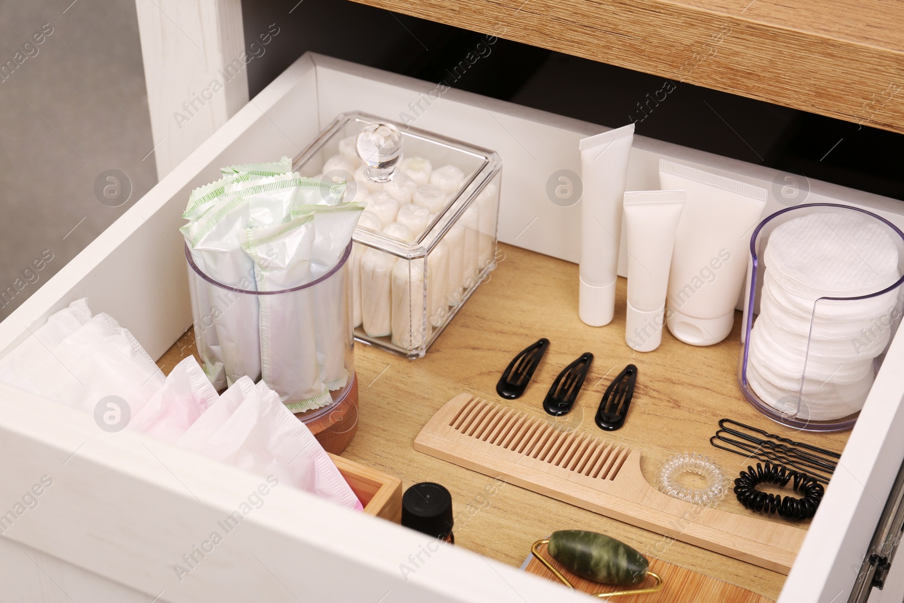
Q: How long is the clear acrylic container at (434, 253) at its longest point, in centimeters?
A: Approximately 11.0cm.
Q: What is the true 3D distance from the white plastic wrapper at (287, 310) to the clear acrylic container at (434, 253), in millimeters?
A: That's roughly 103mm.
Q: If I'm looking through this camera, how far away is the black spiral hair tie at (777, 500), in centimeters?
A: I'd say 60.2cm.
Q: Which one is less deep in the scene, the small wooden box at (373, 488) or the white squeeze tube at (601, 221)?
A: The small wooden box is nearer.
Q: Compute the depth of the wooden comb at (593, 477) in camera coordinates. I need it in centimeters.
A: The camera is 61.4cm from the wooden comb at (593, 477).
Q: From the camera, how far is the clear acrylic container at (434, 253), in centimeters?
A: 65.8cm from the camera.
